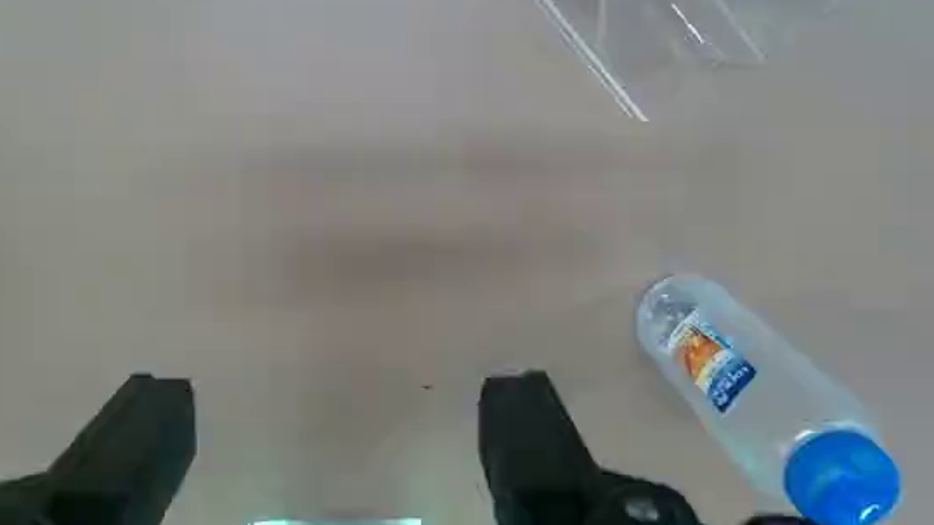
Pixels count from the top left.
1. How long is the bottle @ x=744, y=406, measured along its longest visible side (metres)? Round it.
0.24
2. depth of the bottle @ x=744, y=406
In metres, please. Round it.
0.46
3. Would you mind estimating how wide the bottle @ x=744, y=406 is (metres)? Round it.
0.09
